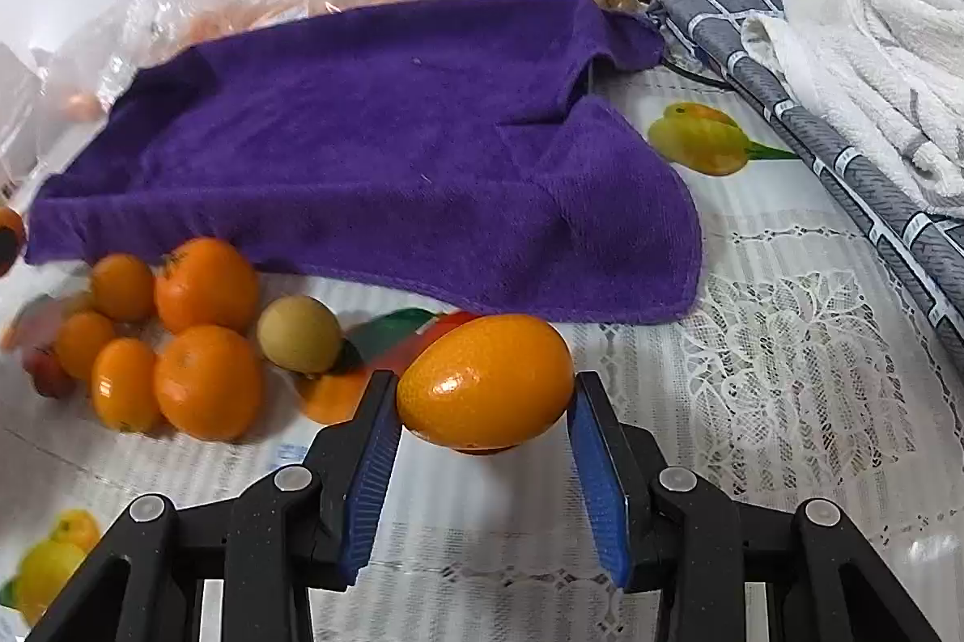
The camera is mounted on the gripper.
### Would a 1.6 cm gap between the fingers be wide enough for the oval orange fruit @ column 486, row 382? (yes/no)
no

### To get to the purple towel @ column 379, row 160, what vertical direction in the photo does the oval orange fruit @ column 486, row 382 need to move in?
up

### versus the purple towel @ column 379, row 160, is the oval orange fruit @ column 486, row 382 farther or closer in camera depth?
closer

